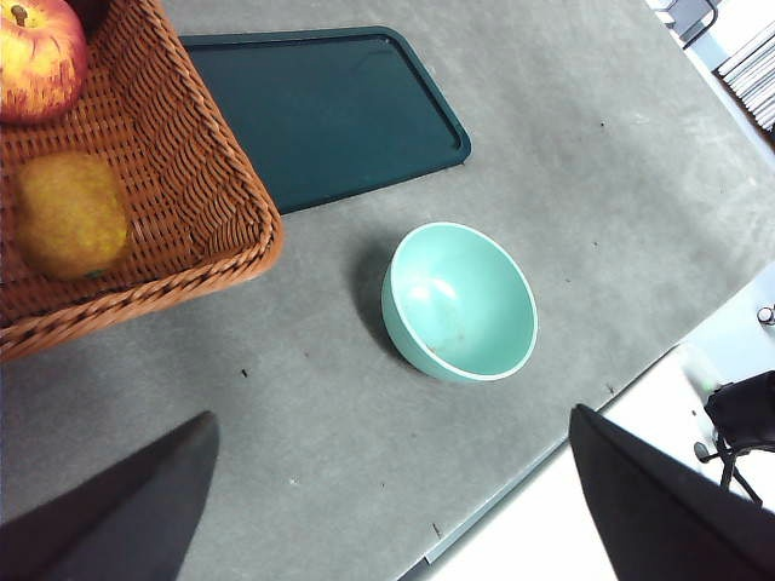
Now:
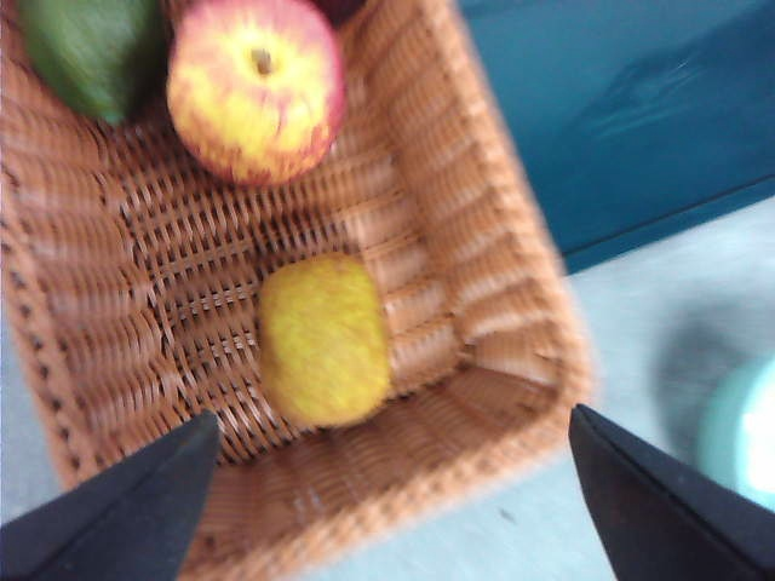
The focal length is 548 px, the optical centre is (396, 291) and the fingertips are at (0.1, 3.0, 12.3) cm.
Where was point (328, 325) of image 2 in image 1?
[75, 187]
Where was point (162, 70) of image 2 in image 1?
out of view
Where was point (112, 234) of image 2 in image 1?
out of view
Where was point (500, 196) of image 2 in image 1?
[209, 121]
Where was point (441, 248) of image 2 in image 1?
[176, 177]
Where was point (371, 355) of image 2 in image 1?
[112, 212]
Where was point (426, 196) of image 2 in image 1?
[161, 141]
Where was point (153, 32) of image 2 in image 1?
out of view
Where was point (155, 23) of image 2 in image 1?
out of view
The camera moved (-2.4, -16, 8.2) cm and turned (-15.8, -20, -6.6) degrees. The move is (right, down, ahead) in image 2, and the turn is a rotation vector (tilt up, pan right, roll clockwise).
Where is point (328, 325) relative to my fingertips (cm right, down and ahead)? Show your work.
Match in image 1: (75, 187)
Lens distortion: small
Without the rotation = (75, 187) rotated by (15.8, 20, 6.6) degrees = (300, 16)
Parallax in y = 16 − 325 = -309 px
Pixels from centre = 16 − 291 = -275 px
Depth = (focal length × move down − pixels from centre × move ahead) / parallax = (548 × (-16) − (-275) × 8.2) / (-309) = (-8768 − (-2255)) / (-309) = -6513 / (-309) = 21.1 cm
Right of the camera = (x − centre x) × depth / focal length = (328 − 396) × 21.1 / 548 = -2.6 cm
Down from the camera = (y − centre y) × depth / focal length = (325 − 291) × 21.1 / 548 = 1.3 cm
Offset = (right, down, depth) − fingertips = (-2.6, 1.3, 21.1) − (0.1, 3.0, 12.3) = (-2.7, -1.7, 8.8) cm
Between the fingers? no
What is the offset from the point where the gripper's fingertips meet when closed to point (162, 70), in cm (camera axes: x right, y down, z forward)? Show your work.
Match in image 1: out of view, so can't triangulate
Depth by eye ≈ 23.7 cm
Right of the camera = (x − centre x) × depth / focal length = (162 − 396) × 23.7 / 548 = -10.1 cm
Down from the camera = (y − centre y) × depth / focal length = (70 − 291) × 23.7 / 548 = -9.6 cm
Offset = (right, down, depth) − fingertips = (-10.1, -9.6, 23.7) − (0.1, 3.0, 12.3) = (-10.2, -12.6, 11.4) cm
Between the fingers? no
